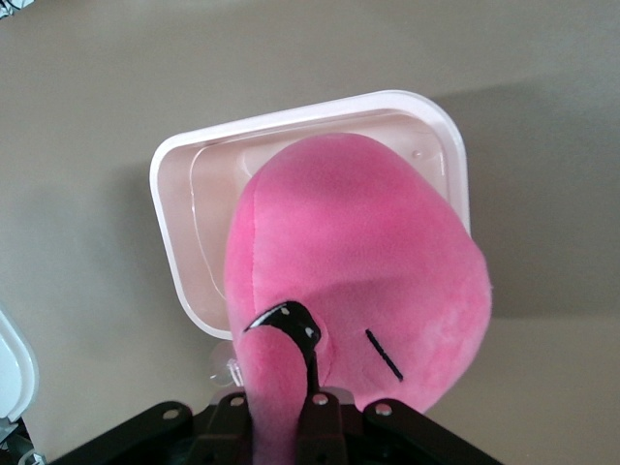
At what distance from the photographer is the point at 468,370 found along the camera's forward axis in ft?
1.512

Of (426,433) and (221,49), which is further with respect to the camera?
(221,49)

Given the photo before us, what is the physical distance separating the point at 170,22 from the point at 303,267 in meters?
0.498

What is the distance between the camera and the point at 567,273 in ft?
1.260

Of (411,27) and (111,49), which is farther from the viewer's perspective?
(111,49)

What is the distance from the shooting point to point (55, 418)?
108.4cm

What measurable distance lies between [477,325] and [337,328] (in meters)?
0.079

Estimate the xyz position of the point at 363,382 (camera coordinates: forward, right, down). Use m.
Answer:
(0.165, 0.023, 0.065)

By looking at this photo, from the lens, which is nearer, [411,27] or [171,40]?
[411,27]

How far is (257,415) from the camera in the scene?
0.110 meters

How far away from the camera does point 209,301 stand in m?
0.463

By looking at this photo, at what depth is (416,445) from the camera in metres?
0.094

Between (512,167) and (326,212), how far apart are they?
0.939 feet

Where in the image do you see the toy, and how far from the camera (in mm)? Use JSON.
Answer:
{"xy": [368, 272], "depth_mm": 174}

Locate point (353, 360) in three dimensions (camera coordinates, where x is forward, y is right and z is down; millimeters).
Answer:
(165, 18, 56)

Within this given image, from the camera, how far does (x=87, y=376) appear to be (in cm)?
91.6

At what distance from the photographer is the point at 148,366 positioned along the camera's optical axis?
0.780m

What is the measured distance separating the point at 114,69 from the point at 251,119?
395 millimetres

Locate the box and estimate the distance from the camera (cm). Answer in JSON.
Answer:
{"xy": [292, 120], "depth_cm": 31.2}
